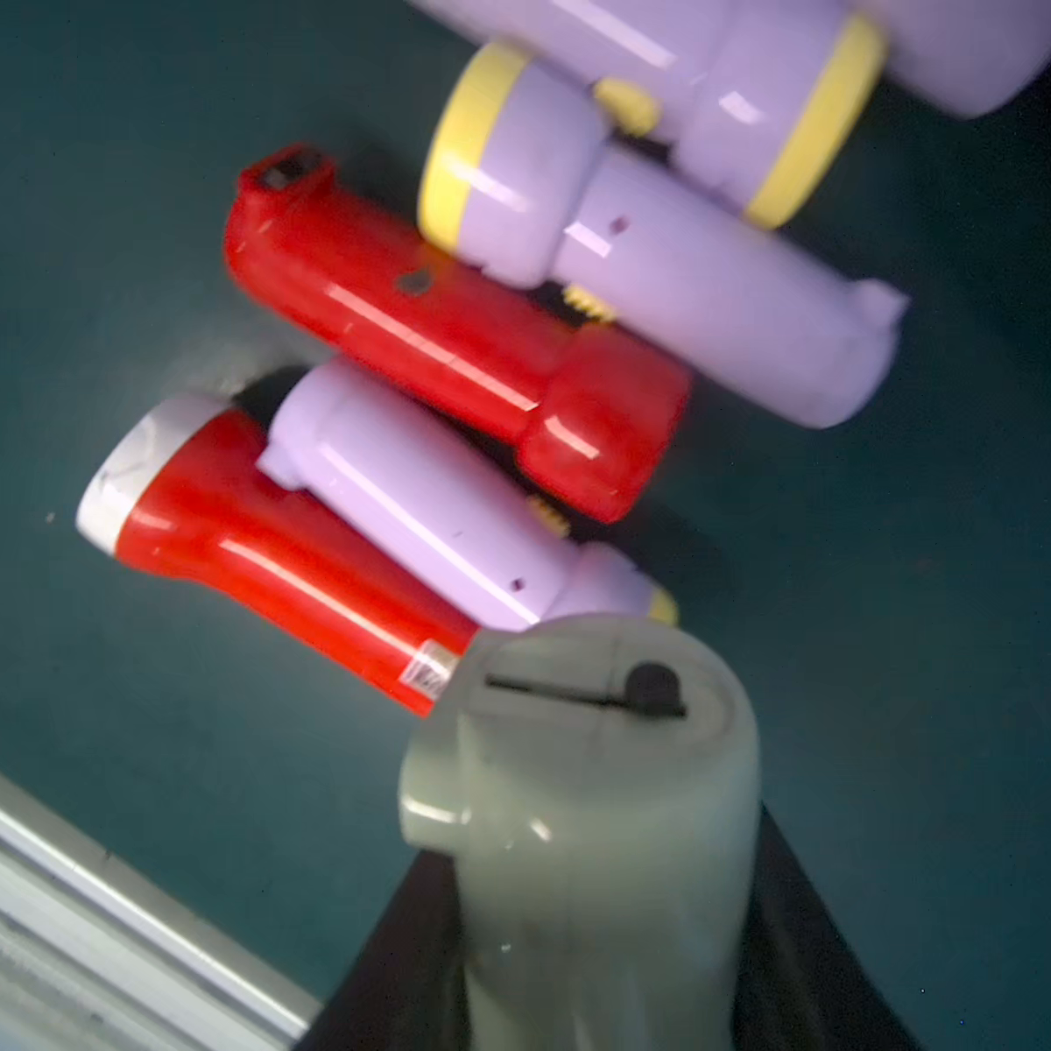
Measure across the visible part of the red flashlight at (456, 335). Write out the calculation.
Real span: about 12.0 cm
Opposite edges: (234, 204), (661, 456)
Span in pixels = sqrt((661 - 234)^2 + (456 - 204)^2) = 496 px
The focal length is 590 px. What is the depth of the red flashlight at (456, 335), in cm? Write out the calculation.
Distance = focal length * real span / span in pixels = 590 * 12.0 / 496 = 14.3 cm
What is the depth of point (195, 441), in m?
0.154
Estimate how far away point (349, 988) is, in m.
0.061
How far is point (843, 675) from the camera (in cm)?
21.0
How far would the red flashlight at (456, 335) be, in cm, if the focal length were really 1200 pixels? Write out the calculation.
Distance = focal length * real span / span in pixels = 1200 * 12.0 / 496 = 29.0 cm
